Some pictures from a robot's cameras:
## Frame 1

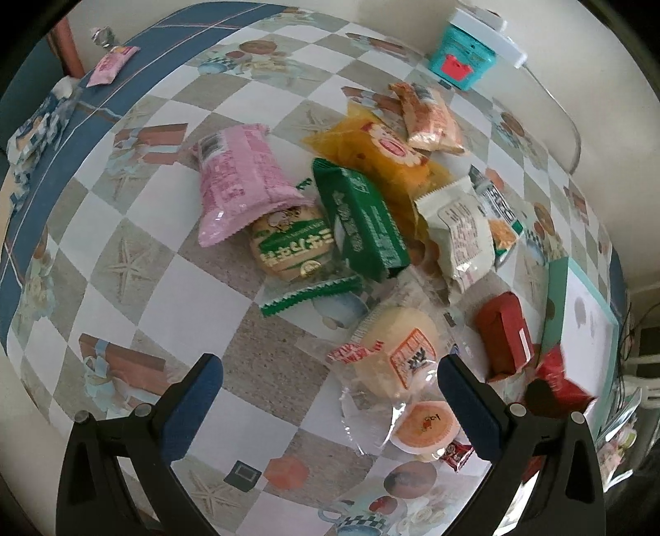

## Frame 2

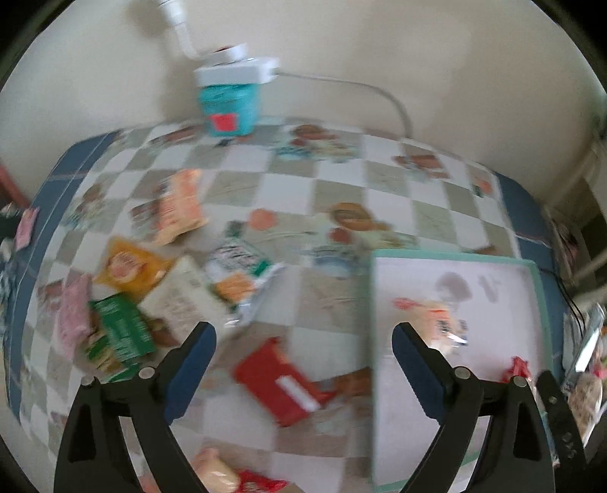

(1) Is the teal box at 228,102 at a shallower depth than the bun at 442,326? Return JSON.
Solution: {"value": false}
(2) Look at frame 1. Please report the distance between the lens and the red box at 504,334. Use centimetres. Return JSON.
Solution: {"value_cm": 15.8}
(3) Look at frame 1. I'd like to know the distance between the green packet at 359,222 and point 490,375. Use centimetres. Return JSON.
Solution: {"value_cm": 17.3}
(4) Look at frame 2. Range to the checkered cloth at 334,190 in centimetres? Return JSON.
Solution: {"value_cm": 27.6}
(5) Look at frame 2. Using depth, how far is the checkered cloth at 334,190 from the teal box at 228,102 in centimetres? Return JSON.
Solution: {"value_cm": 19.4}
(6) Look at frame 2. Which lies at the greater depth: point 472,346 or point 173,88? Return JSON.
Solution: {"value": "point 173,88"}
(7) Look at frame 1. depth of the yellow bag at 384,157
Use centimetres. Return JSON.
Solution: {"value_cm": 14.7}
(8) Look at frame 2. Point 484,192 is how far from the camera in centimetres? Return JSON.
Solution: {"value_cm": 30.3}
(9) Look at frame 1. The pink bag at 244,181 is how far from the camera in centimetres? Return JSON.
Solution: {"value_cm": 12.1}
